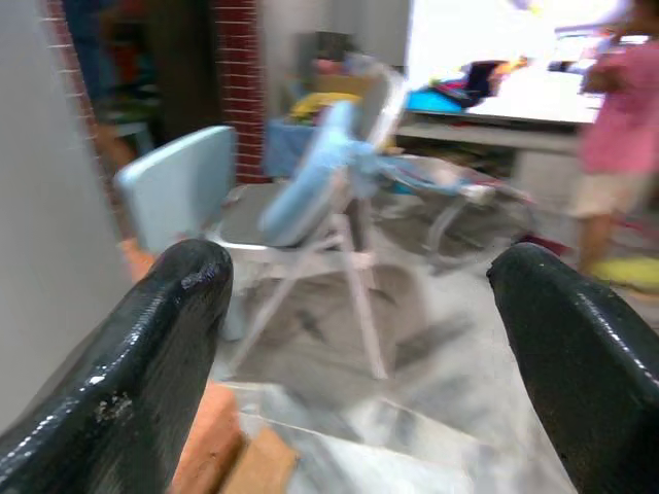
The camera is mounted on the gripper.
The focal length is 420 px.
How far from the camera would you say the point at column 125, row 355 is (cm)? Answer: ~6.1 centimetres
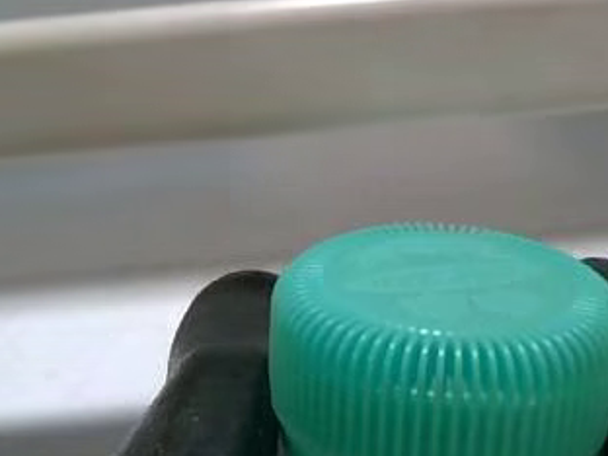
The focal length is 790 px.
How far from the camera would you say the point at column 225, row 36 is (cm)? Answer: ~8.2 centimetres
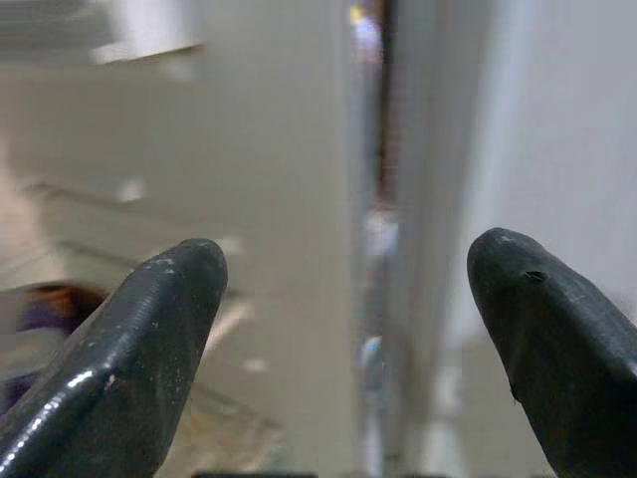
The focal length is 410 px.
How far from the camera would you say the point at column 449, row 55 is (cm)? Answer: ~15.9 centimetres
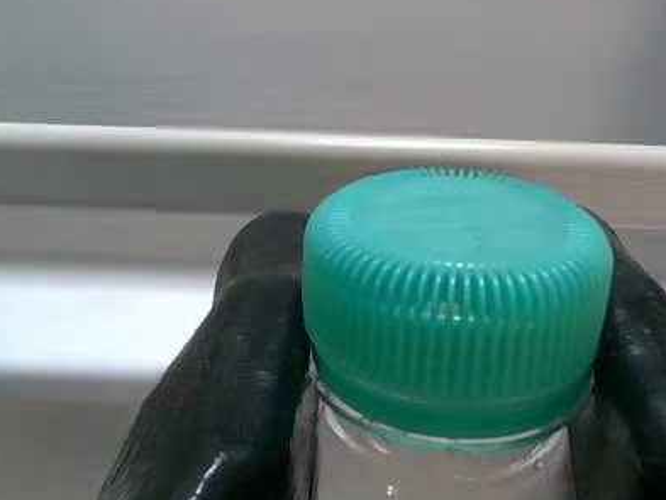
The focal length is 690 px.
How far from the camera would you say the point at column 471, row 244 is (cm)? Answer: ~6.6 centimetres
